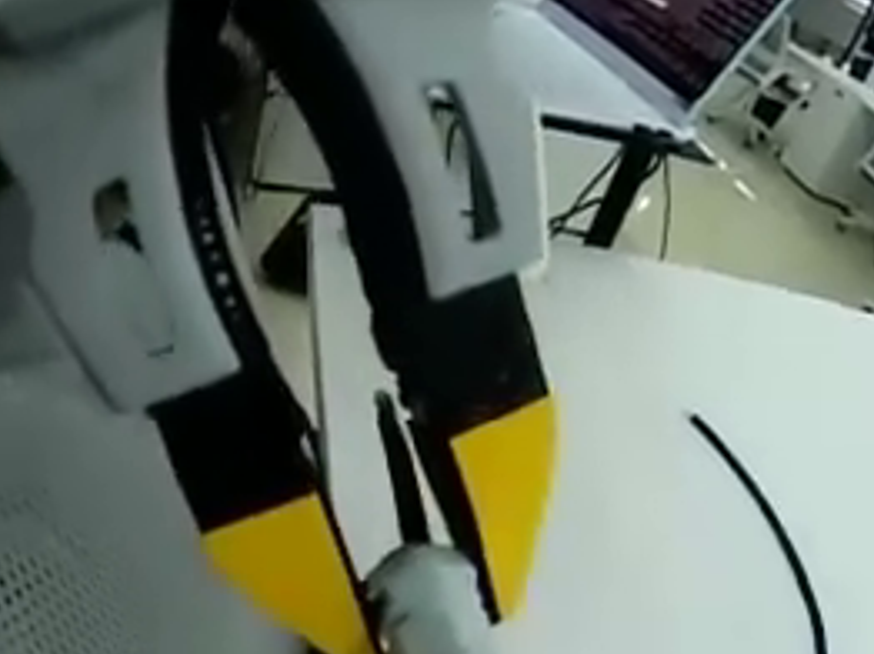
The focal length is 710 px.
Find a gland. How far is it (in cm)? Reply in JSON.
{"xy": [418, 605], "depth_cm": 12.0}
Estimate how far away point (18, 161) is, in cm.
7.6
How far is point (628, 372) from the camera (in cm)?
54.4
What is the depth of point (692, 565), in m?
0.424
